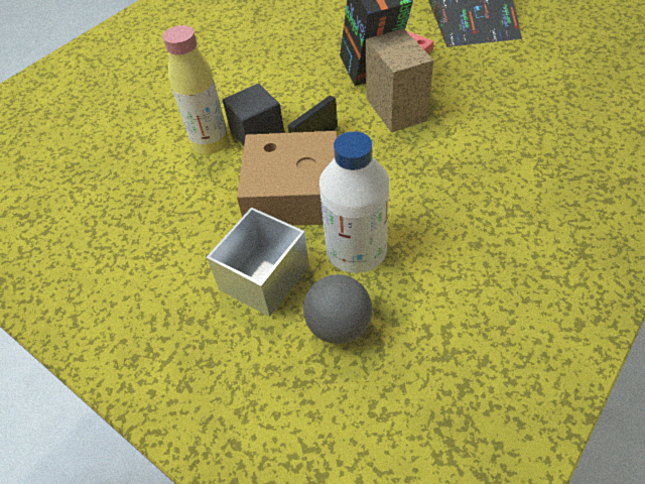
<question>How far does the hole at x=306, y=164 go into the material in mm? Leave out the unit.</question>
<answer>3</answer>
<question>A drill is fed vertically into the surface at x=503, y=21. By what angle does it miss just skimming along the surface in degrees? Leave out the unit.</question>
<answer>68</answer>
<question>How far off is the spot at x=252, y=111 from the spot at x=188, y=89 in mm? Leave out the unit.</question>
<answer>71</answer>
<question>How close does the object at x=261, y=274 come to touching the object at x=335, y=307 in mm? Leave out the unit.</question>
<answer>30</answer>
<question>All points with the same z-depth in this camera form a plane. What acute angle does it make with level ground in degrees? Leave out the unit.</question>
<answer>38</answer>
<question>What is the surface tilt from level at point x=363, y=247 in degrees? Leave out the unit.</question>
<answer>90</answer>
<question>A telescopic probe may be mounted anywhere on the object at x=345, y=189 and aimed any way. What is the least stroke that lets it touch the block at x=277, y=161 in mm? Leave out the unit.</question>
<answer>6</answer>
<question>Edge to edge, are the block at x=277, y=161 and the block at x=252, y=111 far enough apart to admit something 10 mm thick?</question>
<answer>Yes</answer>
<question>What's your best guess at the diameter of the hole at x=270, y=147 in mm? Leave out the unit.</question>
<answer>13</answer>
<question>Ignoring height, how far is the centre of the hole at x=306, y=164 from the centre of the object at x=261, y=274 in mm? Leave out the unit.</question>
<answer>110</answer>
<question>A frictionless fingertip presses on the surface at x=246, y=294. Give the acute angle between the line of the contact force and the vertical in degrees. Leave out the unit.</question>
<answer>90</answer>
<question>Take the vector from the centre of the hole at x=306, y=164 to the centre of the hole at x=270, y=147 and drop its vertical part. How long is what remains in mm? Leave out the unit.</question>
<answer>46</answer>
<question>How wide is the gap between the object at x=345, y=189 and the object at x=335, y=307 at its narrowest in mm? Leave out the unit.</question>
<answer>29</answer>
